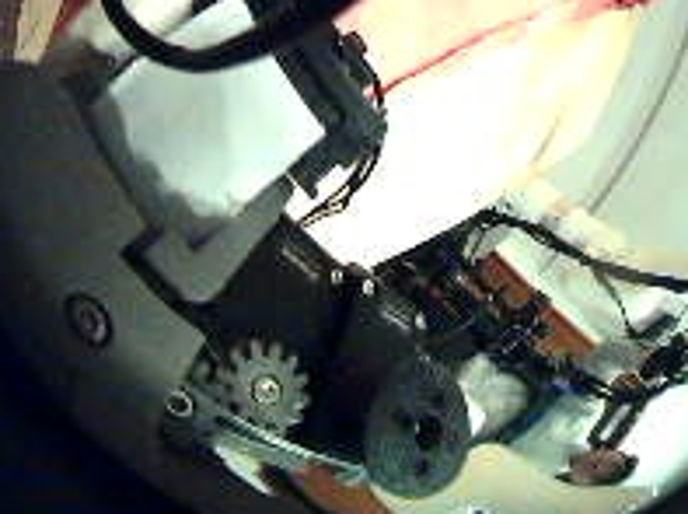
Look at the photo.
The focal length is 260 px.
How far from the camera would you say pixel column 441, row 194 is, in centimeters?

34.0 centimeters from the camera.

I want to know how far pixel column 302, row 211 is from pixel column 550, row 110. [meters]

0.404 meters

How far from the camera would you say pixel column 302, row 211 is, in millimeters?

Around 253 millimeters.

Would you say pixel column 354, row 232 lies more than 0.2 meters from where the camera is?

yep

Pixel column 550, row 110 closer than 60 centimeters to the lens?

yep

